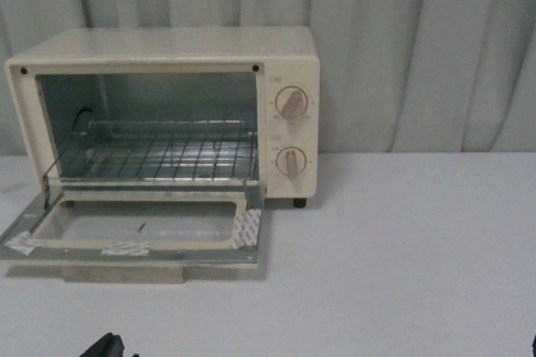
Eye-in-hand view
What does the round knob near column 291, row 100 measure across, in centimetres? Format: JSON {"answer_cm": 3.6}
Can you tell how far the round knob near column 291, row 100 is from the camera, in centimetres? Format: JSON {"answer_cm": 58.4}
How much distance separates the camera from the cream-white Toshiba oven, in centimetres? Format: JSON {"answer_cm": 78.4}
